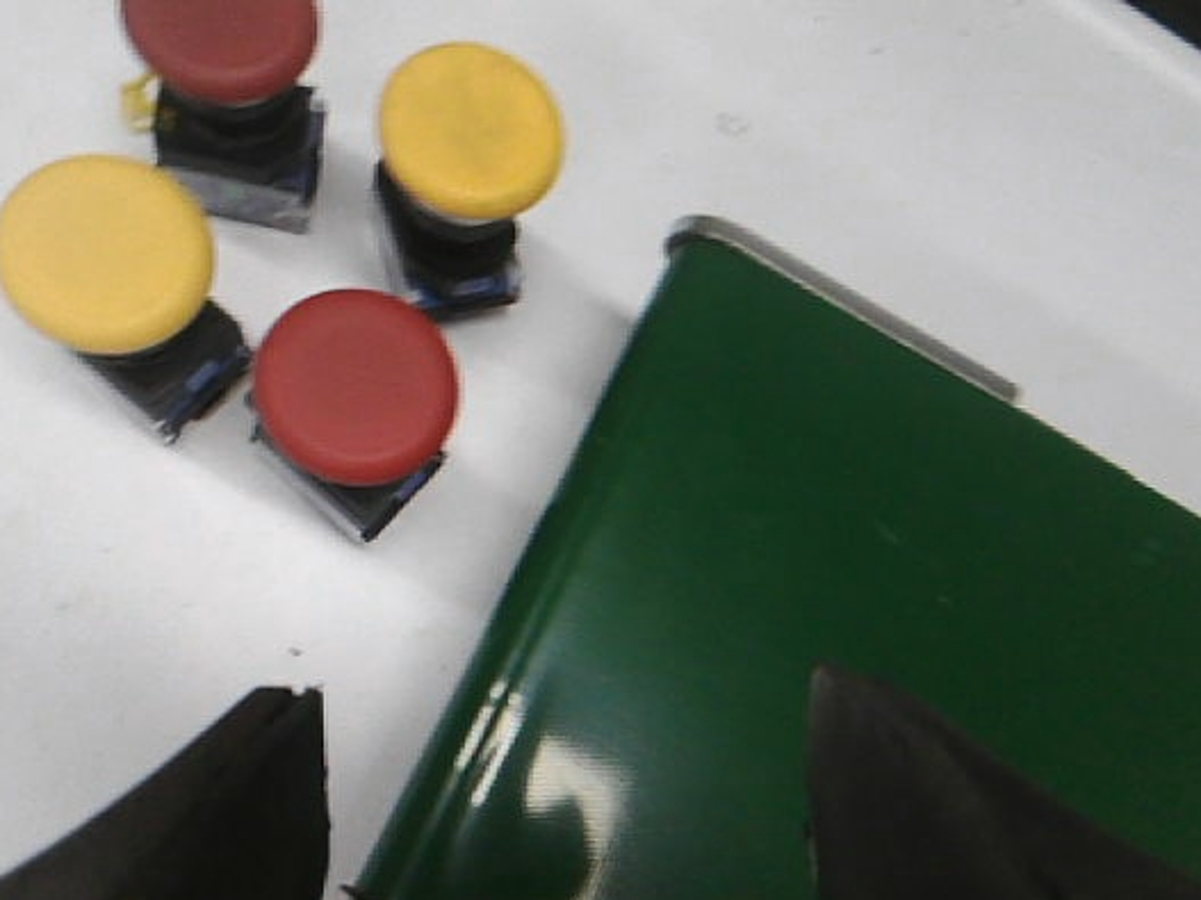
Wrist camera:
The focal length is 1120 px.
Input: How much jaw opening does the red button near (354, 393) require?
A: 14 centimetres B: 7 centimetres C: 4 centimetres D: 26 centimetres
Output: C
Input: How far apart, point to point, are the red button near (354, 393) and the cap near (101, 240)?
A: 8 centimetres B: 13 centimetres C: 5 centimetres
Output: C
